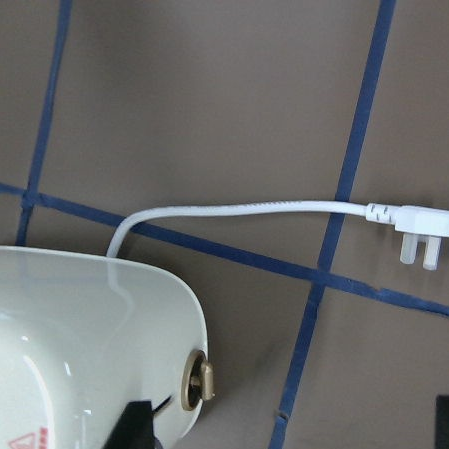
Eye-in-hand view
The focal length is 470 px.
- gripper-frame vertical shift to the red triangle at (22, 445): 1.4 in down
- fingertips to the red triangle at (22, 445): 4.9 in
